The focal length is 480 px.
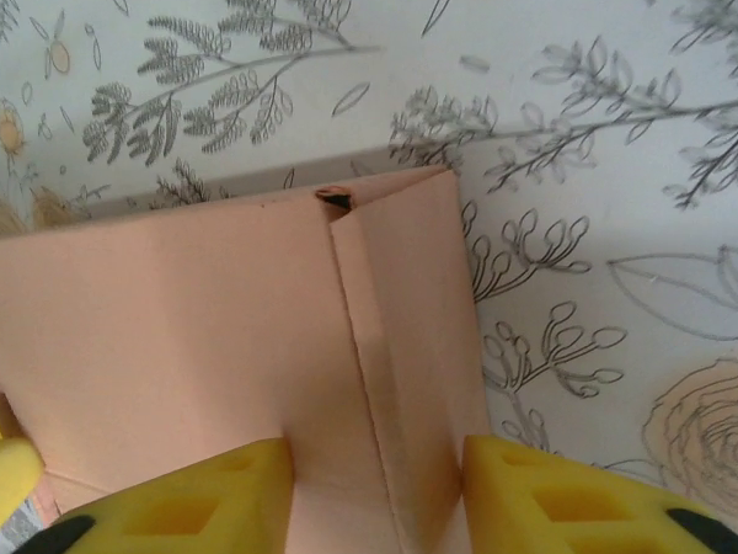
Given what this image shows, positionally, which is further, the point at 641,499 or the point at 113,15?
the point at 113,15

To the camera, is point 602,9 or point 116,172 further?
point 116,172

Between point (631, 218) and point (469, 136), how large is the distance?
3.4 centimetres

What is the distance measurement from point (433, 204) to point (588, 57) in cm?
3.6

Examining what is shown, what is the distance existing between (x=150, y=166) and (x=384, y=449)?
114mm

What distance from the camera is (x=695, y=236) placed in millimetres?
82

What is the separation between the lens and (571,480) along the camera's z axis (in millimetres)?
71

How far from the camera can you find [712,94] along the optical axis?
75mm

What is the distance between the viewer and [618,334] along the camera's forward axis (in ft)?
0.306

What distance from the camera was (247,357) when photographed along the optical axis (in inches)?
3.43

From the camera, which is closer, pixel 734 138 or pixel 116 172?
pixel 734 138

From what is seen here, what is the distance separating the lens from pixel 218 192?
0.440ft

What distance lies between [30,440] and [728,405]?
0.194 m

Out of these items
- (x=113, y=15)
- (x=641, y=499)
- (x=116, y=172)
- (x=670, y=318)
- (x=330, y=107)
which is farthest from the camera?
(x=116, y=172)

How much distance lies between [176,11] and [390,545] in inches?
5.20

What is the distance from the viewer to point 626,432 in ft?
0.324

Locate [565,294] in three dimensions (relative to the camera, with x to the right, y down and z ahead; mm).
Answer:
(39, 4, 96)

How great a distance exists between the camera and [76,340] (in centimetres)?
11.9

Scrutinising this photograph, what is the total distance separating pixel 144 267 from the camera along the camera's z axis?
0.309 ft

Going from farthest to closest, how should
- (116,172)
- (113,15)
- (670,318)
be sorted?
(116,172), (113,15), (670,318)

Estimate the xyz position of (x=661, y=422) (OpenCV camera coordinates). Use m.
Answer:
(0.058, 0.029, 0.094)

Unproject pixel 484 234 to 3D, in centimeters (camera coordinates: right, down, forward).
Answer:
(2.4, -0.9, 10.0)

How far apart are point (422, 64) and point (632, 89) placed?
39 millimetres
